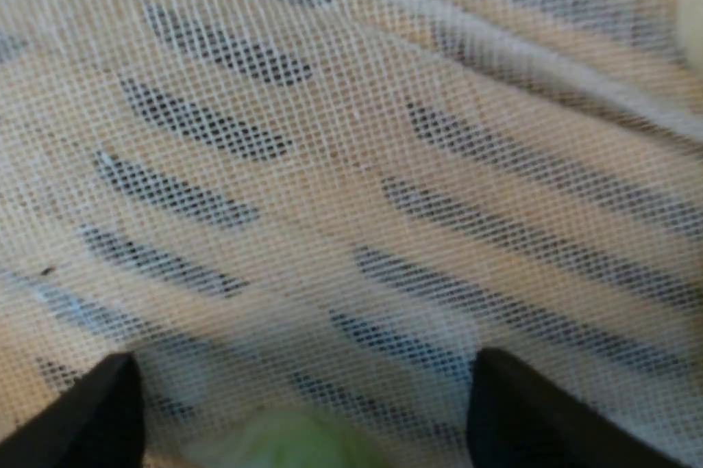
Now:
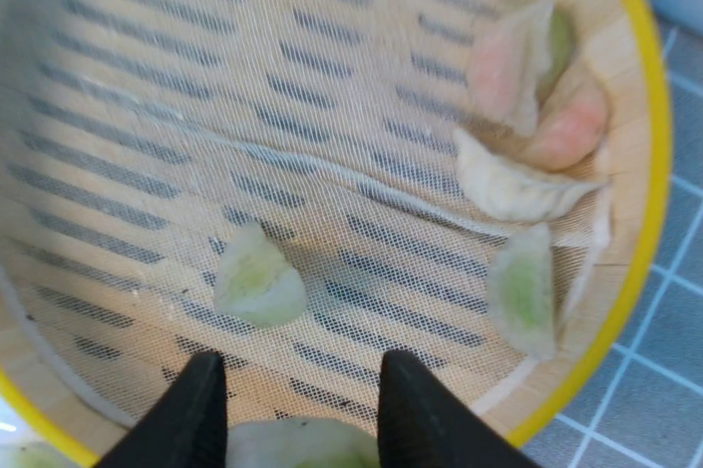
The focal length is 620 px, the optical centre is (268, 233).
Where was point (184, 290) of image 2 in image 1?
[46, 269]
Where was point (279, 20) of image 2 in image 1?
out of view
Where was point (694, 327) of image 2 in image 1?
out of view
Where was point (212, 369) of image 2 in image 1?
on the gripper
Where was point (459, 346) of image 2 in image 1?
[626, 380]
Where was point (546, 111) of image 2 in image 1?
out of view
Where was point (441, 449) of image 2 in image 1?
on the gripper
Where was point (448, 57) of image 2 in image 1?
out of view
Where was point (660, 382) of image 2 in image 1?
out of view
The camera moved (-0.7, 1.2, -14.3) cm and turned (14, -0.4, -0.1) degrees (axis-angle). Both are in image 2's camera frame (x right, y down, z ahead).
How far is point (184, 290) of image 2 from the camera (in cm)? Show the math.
In image 1: (46, 269)
Lens distortion: small
Without the rotation = (46, 269) rotated by (-14, 0.4, 0.1) degrees = (41, 426)
Shift in x = 41 − 184 = -143 px
Pixels from centre = 41 − 268 = -227 px
Depth = (focal length × move right − pixels from centre × move ahead) / shift = (620 × (-0.7) − (-227) × (-14.3)) / (-143) = (-434 − 3246.1) / (-143) = -3680.1 / (-143) = 25.7 cm
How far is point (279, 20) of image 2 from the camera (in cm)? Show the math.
In image 1: out of view, so can't triangulate
Estimated depth ≈ 24.1 cm
